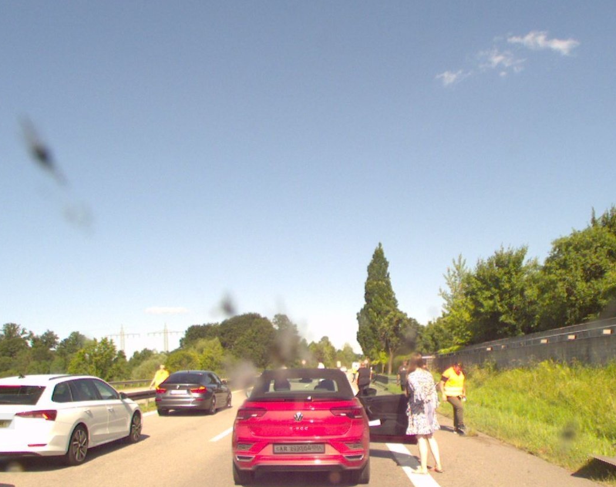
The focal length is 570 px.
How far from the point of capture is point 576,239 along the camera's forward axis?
21365mm

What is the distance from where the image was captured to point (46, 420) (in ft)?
26.7

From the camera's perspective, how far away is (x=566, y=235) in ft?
74.1

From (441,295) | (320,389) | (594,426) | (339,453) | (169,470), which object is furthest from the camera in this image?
(441,295)

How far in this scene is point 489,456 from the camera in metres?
8.95

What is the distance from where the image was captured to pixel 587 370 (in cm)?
1732

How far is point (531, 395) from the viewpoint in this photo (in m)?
18.3

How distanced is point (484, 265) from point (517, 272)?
1.70 meters

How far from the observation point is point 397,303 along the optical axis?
6514 cm

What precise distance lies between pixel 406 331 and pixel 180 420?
38263 mm

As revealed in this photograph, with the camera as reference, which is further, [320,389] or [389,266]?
[389,266]

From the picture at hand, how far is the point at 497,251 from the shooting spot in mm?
31312

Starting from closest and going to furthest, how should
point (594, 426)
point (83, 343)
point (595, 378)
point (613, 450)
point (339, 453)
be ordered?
1. point (339, 453)
2. point (613, 450)
3. point (594, 426)
4. point (595, 378)
5. point (83, 343)

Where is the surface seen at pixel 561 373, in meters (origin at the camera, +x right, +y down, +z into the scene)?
(8.14, 4.09, 17.73)

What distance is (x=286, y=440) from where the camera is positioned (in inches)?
260

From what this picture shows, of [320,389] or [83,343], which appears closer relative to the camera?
[320,389]

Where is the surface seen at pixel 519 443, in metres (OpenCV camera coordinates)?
(4.05, 3.72, 10.27)

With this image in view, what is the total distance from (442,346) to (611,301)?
27695 mm

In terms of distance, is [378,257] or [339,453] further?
[378,257]

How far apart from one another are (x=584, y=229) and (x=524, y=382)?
5.97 metres

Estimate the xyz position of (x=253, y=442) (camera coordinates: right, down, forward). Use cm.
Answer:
(-66, 240, 671)

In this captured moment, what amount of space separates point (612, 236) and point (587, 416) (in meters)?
9.64

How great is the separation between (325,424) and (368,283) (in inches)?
2313
